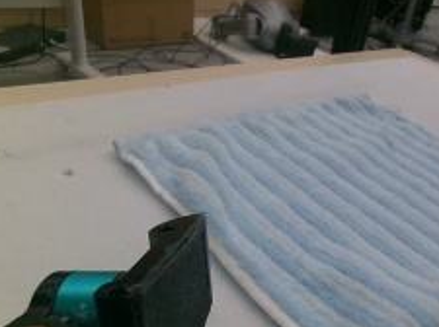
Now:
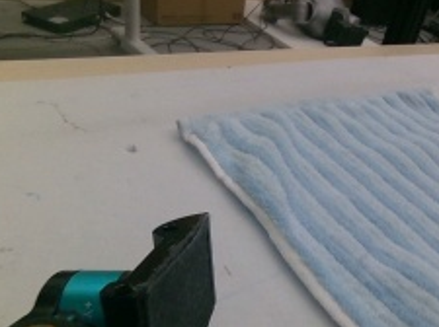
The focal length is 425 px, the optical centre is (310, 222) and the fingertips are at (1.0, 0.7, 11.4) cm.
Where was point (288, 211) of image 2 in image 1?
[226, 219]
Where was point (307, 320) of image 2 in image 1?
[245, 321]
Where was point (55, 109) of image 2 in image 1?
out of view
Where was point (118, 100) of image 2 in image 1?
[52, 125]
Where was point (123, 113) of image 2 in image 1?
[59, 138]
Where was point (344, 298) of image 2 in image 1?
[281, 297]
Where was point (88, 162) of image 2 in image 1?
[22, 189]
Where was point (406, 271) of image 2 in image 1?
[341, 266]
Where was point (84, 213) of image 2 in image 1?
[19, 239]
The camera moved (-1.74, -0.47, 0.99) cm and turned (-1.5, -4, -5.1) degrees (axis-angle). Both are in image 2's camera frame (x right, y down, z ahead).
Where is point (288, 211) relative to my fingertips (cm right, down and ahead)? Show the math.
Match in image 1: (226, 219)
Lens distortion: small
With the camera's turn undone = (226, 219) rotated by (1.5, 4, 5.1) degrees = (257, 202)
Parallax in x = 257 - 288 = -31 px
Pixels from centre = 257 - 310 = -53 px
Depth = (focal length · move right - pixels from centre · move ahead) / parallax = (425 · (-1.74) - (-53) · 0.99) / (-31) = (-739.5 - (-52.47)) / (-31) = -687.03 / (-31) = 22.2 cm
Right of the camera = (x - centre x) · depth / focal length = (288 - 310) · 22.2 / 425 = -1.1 cm
Down from the camera = (y - centre y) · depth / focal length = (211 - 222) · 22.2 / 425 = -0.6 cm
From the fingertips = (right, down, depth) - fingertips = (-1.1, -0.6, 22.2) - (1.0, 0.7, 11.4) = (-2.1, -1.3, 10.8) cm
Would closing now pinch that exact spot? no
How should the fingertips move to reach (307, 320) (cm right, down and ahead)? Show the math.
Match in image 1: (245, 321)
Lens distortion: small
With the camera's turn undone = (245, 321) rotated by (1.5, 4, 5.1) degrees = (267, 304)
Parallax in x = 267 - 307 = -40 px
Pixels from centre = 267 - 310 = -43 px
Depth = (focal length · move right - pixels from centre · move ahead) / parallax = (425 · (-1.74) - (-43) · 0.99) / (-40) = (-739.5 - (-42.57)) / (-40) = -696.93 / (-40) = 17.4 cm
Right of the camera = (x - centre x) · depth / focal length = (307 - 310) · 17.4 / 425 = -0.1 cm
Down from the camera = (y - centre y) · depth / focal length = (320 - 222) · 17.4 / 425 = 4.0 cm
From the fingertips = (right, down, depth) - fingertips = (-0.1, 4.0, 17.4) - (1.0, 0.7, 11.4) = (-1.1, 3.3, 6.0) cm
Would closing now pinch that exact spot? no
